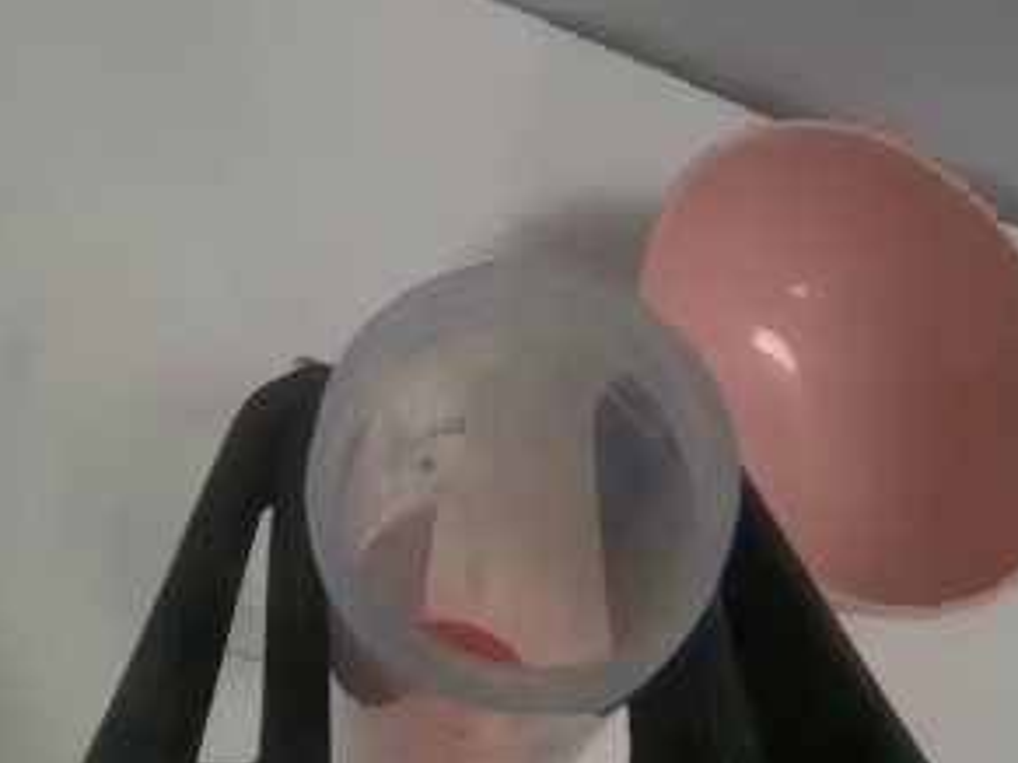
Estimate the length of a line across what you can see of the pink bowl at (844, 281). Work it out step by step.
True span ≈ 14.8 cm
Edge pixels: (750, 132), (1011, 579)
Span in the image = √((1011 - 750)² + (579 - 132)²) = 518 px
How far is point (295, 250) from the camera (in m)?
0.358
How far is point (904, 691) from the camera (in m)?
0.380
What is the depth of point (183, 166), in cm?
35.4
